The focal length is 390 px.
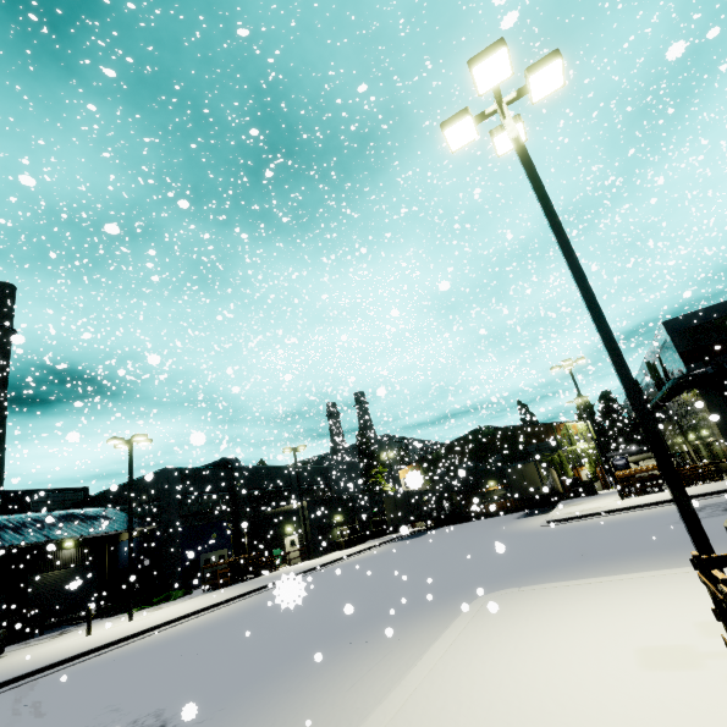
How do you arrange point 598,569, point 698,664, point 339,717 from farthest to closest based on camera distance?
point 598,569 → point 339,717 → point 698,664

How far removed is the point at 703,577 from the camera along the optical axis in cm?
446

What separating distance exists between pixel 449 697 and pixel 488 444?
46.0 m

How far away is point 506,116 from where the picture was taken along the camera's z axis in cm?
793

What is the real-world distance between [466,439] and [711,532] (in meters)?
38.0

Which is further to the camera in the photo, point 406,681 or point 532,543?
point 532,543

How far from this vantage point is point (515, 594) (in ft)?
31.0

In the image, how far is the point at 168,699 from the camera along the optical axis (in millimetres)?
8535

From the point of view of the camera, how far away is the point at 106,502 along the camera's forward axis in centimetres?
3717

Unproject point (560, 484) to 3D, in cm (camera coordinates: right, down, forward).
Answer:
(2228, 1388, 4342)

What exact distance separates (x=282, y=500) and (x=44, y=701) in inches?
1376

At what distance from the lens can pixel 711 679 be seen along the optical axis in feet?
14.1

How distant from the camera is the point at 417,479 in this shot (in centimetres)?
340

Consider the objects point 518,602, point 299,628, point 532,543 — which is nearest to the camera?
point 518,602

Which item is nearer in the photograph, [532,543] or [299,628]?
[299,628]

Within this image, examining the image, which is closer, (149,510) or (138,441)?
(138,441)

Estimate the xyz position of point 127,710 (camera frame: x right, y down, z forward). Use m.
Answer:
(-5.11, 7.58, 8.42)

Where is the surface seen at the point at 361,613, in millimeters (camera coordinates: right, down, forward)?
(-67, 7978, 12176)

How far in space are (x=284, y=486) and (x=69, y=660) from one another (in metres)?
31.3

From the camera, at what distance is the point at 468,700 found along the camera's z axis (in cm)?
506

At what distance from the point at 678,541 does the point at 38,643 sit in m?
30.9

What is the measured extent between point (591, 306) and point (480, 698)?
5.94 m

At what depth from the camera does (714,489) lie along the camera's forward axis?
2036 cm
